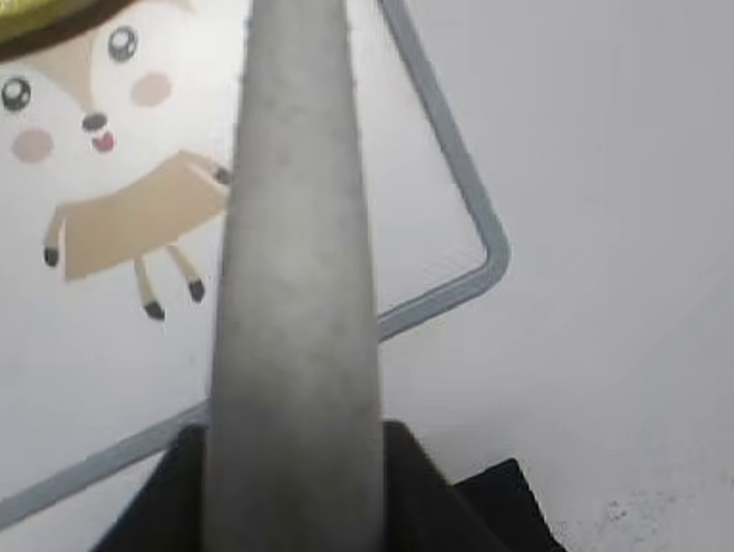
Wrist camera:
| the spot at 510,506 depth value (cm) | 33.2 |
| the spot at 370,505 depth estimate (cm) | 9.0 |
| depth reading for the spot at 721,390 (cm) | 33.9 |
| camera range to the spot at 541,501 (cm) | 33.5 |
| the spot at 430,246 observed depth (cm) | 32.7 |
